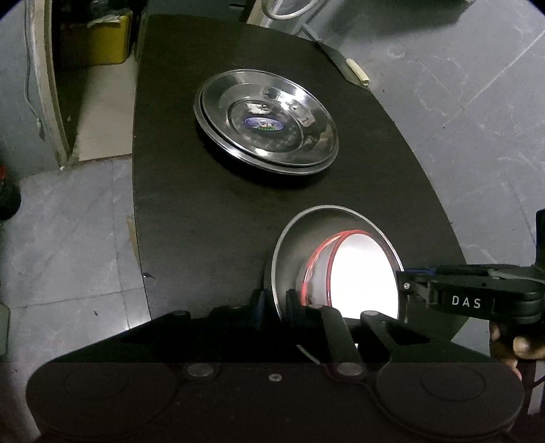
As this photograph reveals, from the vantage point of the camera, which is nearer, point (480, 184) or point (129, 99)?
point (480, 184)

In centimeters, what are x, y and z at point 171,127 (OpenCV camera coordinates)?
(-11.0, -11.2, 23.2)

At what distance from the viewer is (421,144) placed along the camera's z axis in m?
0.43

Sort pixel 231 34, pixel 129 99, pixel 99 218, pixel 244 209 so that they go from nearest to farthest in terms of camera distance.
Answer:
pixel 244 209
pixel 231 34
pixel 99 218
pixel 129 99

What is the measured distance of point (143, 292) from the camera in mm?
823

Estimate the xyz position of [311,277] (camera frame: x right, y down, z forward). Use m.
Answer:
(0.023, 0.028, 0.167)

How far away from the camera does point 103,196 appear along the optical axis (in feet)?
2.89

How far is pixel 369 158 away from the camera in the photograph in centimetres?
35.9

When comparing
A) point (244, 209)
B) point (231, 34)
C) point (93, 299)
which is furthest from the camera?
point (93, 299)

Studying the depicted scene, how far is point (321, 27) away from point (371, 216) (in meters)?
0.67

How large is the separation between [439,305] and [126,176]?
1.17 metres

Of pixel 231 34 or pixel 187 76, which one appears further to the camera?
pixel 231 34

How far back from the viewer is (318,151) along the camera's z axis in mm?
272

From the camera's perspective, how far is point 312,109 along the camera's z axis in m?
0.30

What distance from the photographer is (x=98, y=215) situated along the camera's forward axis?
846 millimetres

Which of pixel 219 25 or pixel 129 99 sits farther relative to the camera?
pixel 129 99

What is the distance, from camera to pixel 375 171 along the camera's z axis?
0.35 meters

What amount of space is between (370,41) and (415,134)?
0.28 m

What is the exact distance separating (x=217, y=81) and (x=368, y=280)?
0.842 feet

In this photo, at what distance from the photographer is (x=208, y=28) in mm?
358

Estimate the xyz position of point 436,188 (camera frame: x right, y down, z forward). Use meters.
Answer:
(0.316, -0.093, 0.427)

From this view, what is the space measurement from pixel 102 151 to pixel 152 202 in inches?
43.19

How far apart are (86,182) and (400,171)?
1.16m
